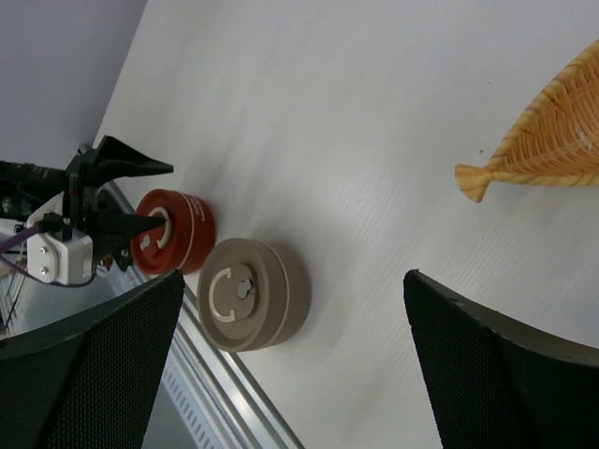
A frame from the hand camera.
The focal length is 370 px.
What is the distance that the fingertips are from the orange woven leaf-shaped dish @ (549, 149)? Round it.
roughly 0.22 metres
